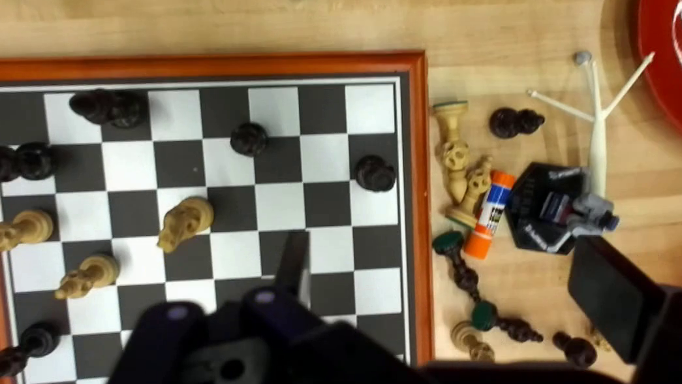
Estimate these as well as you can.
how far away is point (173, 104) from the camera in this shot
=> 394 mm.
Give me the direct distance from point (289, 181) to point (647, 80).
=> 339 mm.
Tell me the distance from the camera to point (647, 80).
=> 433 mm.
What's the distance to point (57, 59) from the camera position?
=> 393 mm.
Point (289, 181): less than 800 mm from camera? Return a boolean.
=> True
